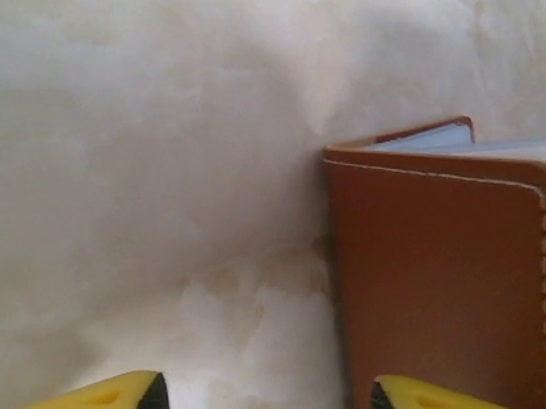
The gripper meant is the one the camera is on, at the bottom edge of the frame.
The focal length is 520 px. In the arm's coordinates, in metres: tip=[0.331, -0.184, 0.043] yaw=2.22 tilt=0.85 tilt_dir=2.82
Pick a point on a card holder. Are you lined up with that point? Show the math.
Card holder: at (437, 285)
Where the gripper would land if it went straight down: (179, 361)
Gap right in the image ~ 0.030 m
Gap up in the image ~ 0.020 m
Image right, in the arm's axes = (cos(yaw), sin(yaw)) = (cos(2.22), sin(2.22)) = (-0.605, 0.797)
Image up, in the arm's axes = (-sin(yaw), cos(yaw)) = (-0.797, -0.605)
Move = gap right * image right + gap up * image up = 0.030 * (-0.605, 0.797) + 0.020 * (-0.797, -0.605) = (-0.034, 0.012) m
New position = tip + move = (0.331, -0.184) + (-0.034, 0.012) = (0.297, -0.172) m
Length of the move = sqrt((-0.034)**2 + 0.012**2) = 0.036 m
Lined up (within 0.02 m)? 0.036 >= 0.02, so no
